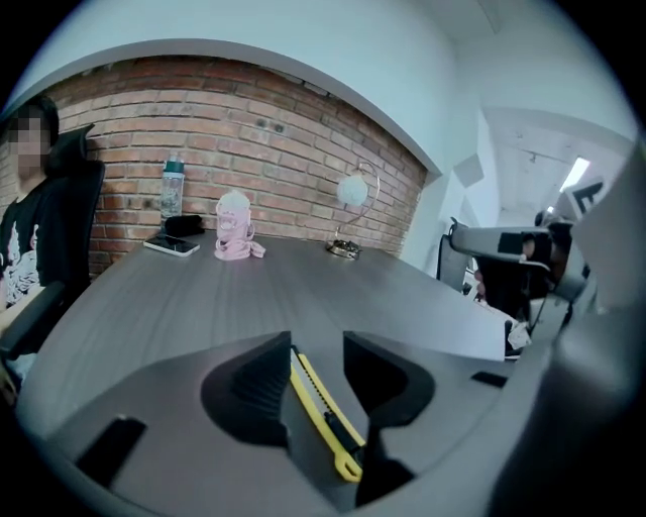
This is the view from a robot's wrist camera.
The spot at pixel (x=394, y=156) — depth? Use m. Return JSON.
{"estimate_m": 0.740}
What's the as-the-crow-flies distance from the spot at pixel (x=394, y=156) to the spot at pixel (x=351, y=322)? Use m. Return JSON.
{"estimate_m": 0.937}
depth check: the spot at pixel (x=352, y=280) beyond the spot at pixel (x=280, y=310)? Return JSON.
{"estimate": true}
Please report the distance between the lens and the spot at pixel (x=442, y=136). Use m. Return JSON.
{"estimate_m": 0.674}
